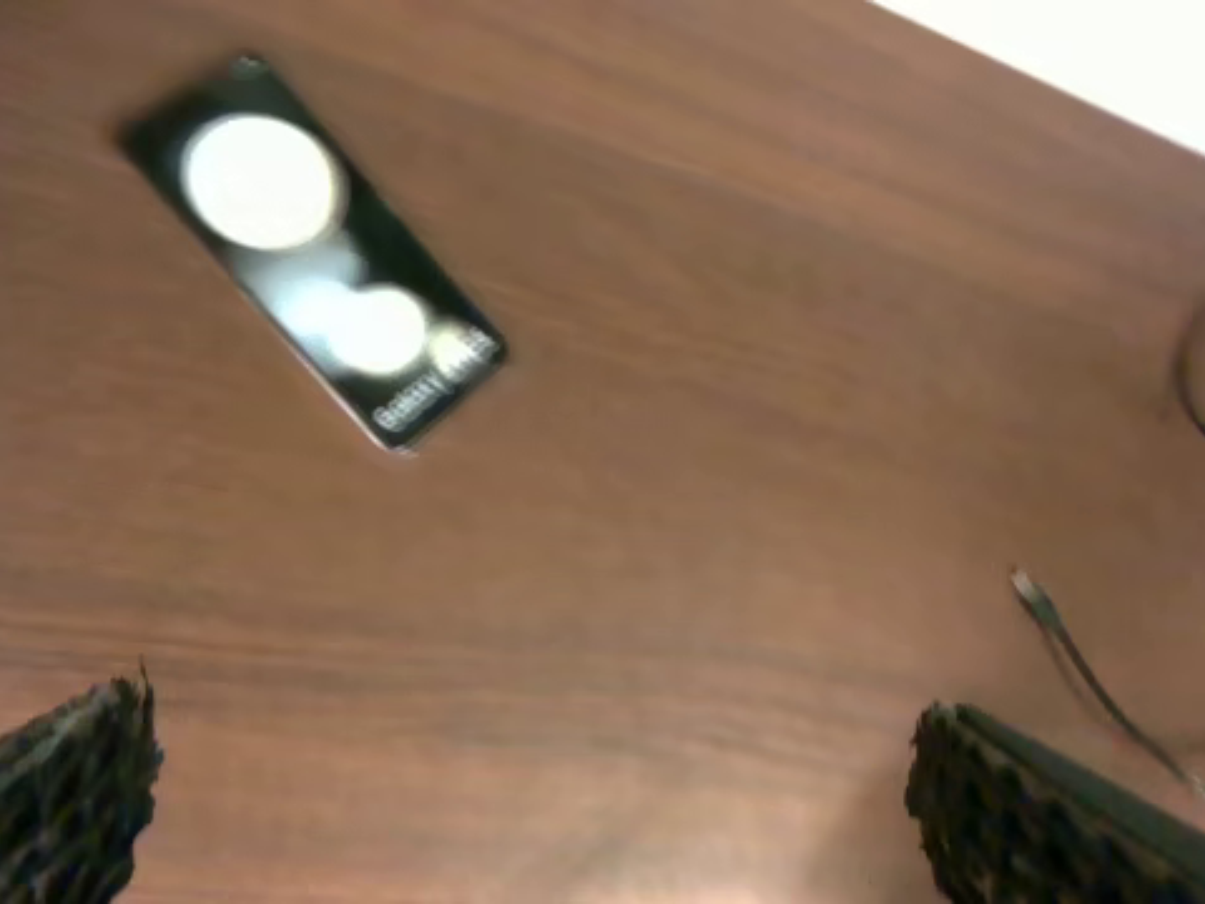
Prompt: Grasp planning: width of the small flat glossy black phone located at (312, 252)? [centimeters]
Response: 7.1 cm

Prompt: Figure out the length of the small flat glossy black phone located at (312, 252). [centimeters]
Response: 17.1 cm

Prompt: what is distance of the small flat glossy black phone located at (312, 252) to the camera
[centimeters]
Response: 33.2 cm

